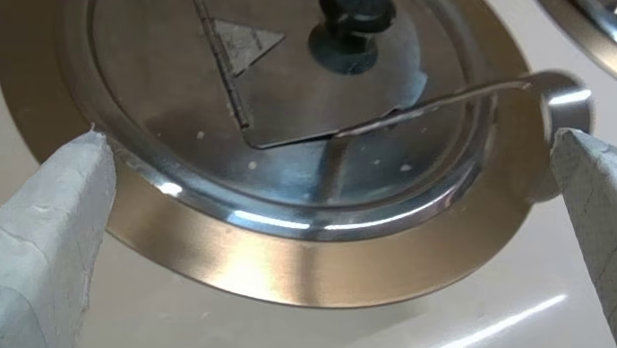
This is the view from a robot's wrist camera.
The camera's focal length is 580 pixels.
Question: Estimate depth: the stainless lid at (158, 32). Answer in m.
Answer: Close to 0.298 metres.

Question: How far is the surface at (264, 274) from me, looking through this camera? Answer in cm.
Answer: The camera is 24.2 centimetres from the surface at (264, 274).

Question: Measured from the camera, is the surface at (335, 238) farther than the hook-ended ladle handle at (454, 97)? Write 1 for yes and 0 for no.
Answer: 0

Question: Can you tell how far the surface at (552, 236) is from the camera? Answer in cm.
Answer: Around 30.5 centimetres.

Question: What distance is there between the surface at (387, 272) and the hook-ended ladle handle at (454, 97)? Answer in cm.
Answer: Straight line: 11.2 centimetres.

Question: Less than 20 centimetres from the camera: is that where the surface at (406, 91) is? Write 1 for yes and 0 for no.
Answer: 0

